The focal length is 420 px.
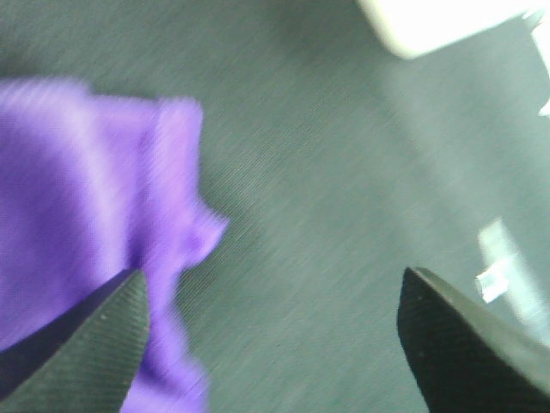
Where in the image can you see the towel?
(78,198)

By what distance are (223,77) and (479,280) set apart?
294 millimetres

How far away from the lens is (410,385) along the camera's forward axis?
0.972 ft

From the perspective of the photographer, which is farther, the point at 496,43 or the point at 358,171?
the point at 496,43

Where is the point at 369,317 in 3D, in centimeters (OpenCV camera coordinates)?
(6.6, 8.8, 29.1)

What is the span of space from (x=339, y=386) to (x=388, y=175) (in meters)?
0.17

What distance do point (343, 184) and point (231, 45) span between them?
0.411 ft

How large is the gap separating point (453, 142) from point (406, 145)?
81 mm

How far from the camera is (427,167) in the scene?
15.27 inches

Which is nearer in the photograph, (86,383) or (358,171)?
(86,383)

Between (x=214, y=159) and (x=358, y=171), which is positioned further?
(x=358, y=171)

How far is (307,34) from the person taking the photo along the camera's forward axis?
33.2 centimetres

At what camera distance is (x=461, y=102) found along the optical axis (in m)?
0.46

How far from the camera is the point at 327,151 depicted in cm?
31.1

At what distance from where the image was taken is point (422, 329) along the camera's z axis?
0.345 feet

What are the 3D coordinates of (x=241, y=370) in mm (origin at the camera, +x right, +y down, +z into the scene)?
(-17, 95, 223)

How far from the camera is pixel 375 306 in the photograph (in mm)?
297

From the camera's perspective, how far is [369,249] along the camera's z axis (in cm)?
31.0
